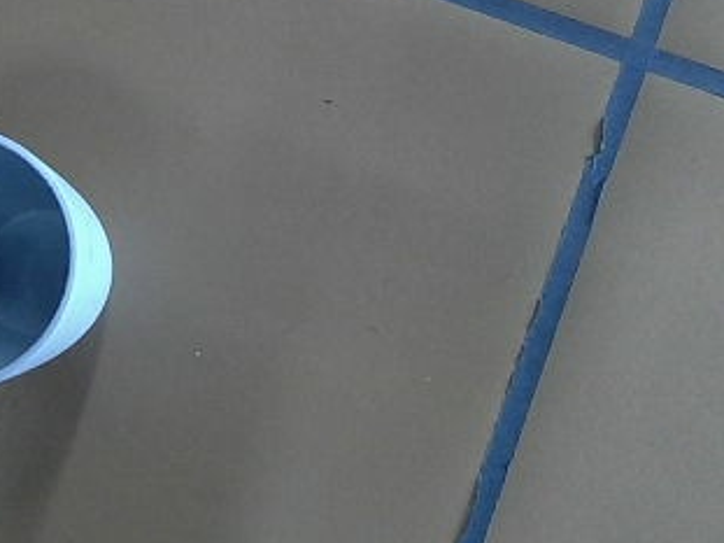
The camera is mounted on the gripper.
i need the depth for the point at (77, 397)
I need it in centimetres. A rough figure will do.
42 centimetres
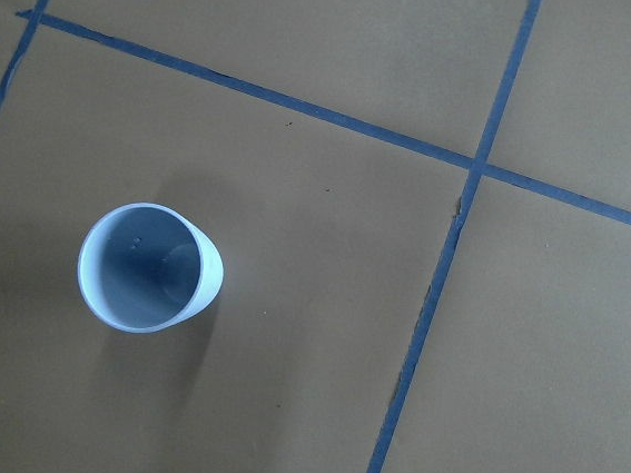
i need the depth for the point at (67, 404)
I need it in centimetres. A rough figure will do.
41 centimetres
